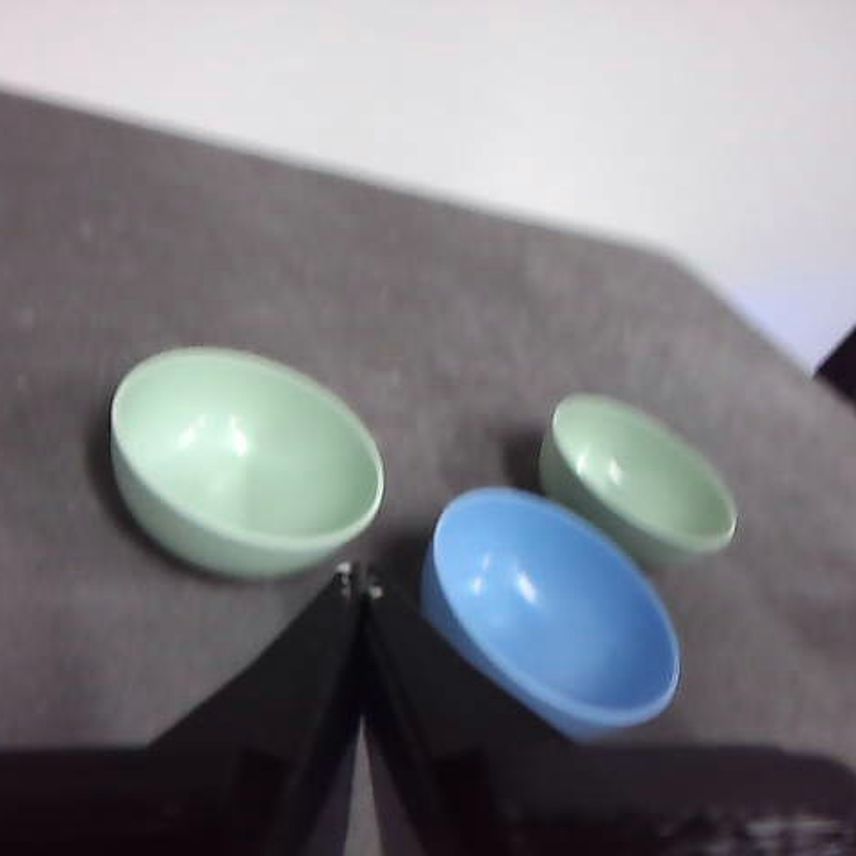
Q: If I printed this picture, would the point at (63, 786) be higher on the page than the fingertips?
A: No
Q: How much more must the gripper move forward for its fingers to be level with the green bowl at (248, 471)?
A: 29.3 centimetres
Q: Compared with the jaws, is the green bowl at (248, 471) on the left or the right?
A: Left
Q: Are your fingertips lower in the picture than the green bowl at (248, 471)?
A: Yes
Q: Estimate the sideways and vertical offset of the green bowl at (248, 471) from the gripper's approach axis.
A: 6.1 centimetres left, 10.6 centimetres down
